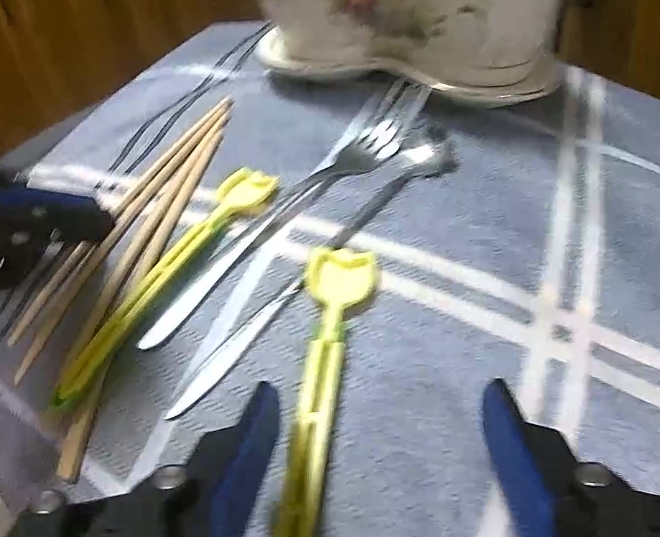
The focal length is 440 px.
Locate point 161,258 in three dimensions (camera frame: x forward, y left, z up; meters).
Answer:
(0.190, 0.076, 0.005)

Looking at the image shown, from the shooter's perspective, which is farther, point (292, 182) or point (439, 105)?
point (439, 105)

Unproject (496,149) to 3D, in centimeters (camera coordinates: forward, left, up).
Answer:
(20.5, -8.2, 6.1)

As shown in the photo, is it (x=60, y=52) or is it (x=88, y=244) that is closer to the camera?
(x=88, y=244)

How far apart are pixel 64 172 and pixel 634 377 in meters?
0.32

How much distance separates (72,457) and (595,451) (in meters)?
0.18

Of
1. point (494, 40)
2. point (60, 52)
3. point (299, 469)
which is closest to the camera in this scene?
point (299, 469)

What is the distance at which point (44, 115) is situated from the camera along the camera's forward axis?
114.3 centimetres

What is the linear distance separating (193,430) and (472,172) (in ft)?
0.53

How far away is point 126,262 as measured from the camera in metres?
0.19

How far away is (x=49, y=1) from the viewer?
0.89 metres

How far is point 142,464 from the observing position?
13.2 cm

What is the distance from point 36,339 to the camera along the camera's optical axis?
0.17 m

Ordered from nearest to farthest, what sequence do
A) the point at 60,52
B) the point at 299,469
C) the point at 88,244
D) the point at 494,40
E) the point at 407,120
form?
the point at 299,469 → the point at 494,40 → the point at 88,244 → the point at 407,120 → the point at 60,52

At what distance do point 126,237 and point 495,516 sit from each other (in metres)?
0.20

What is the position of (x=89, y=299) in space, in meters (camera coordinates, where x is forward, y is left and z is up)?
(0.180, 0.110, -0.013)

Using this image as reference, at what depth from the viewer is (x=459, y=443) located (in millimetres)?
124

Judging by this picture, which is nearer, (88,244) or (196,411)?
(196,411)

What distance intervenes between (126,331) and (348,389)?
9.0 cm

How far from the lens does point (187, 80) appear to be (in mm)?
291

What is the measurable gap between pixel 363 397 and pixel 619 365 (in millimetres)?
92

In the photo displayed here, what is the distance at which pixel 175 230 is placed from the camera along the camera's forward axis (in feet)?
0.65

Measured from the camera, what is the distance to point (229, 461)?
3.38 inches
